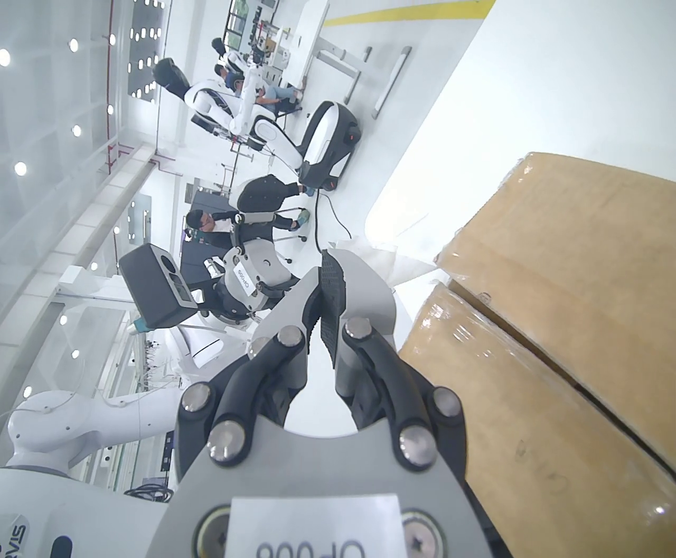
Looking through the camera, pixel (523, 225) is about 189 mm away.
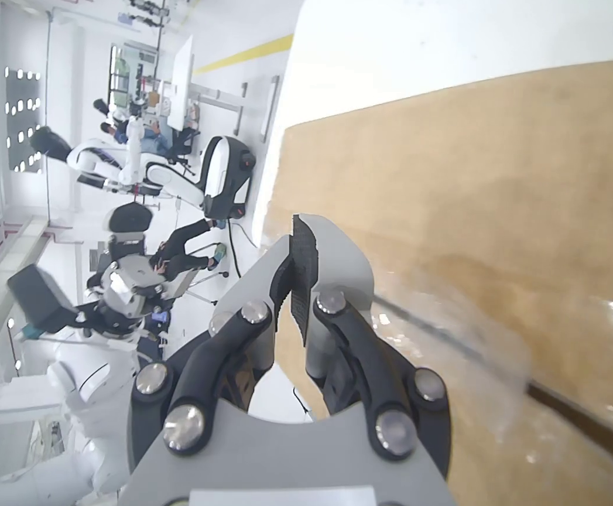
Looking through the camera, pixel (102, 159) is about 1703 mm away.
